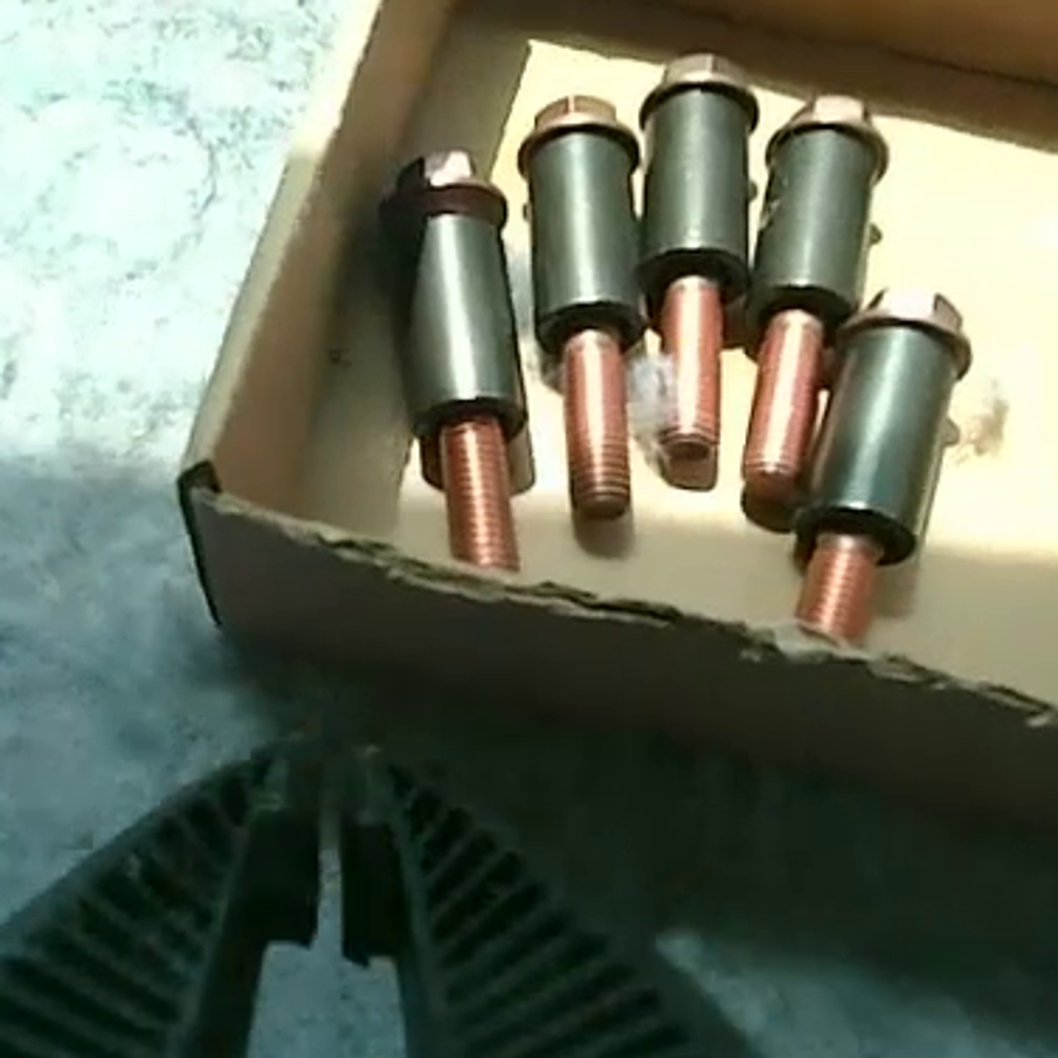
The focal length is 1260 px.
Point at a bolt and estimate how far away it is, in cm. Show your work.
Position in the image: (876, 465)
Opposite edges: (816, 448), (936, 480)
Apparent span = √((936 - 816)² + (480 - 448)²) = 124 px
Real span ≈ 1.8 cm
Depth = focal length · real span / apparent span = 1260 · 1.8 / 124 = 18.3 cm
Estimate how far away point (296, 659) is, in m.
0.185
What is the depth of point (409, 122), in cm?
22.8
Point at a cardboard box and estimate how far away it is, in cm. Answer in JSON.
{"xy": [1056, 29], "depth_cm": 23.7}
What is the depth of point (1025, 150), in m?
0.240
